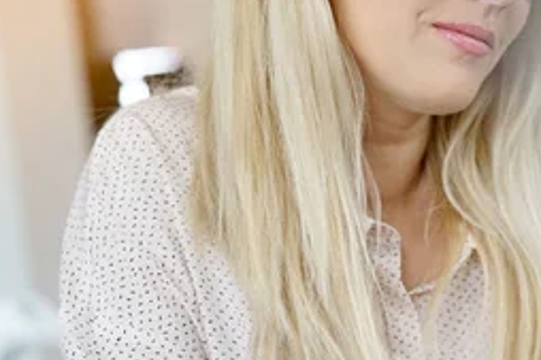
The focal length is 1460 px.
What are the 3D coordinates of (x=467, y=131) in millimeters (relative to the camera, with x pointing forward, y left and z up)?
(931, -127, 32)

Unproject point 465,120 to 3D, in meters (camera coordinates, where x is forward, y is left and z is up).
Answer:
(0.93, -0.12, 0.04)

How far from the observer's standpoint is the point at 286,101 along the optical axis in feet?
2.85

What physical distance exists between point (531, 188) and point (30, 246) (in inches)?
23.4

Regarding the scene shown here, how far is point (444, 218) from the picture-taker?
36.2 inches

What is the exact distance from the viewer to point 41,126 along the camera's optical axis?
1.45 m

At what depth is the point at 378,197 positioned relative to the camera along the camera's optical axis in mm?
910

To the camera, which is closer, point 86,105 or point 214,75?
point 214,75

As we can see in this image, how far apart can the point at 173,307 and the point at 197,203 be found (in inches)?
2.6

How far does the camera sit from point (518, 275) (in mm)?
894

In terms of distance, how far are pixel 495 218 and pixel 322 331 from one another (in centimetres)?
14

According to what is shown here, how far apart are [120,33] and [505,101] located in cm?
65

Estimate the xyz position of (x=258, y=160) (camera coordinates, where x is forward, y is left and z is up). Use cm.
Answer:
(86, 1, 1)

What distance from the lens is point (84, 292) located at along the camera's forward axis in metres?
0.82

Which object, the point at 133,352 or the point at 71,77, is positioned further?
the point at 71,77

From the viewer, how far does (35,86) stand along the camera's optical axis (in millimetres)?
1461

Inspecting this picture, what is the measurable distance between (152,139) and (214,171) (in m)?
0.04

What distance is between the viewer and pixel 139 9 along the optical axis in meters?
1.50

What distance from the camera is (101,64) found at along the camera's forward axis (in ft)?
5.02

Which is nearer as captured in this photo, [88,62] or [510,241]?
[510,241]

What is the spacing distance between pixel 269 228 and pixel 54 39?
0.70 m
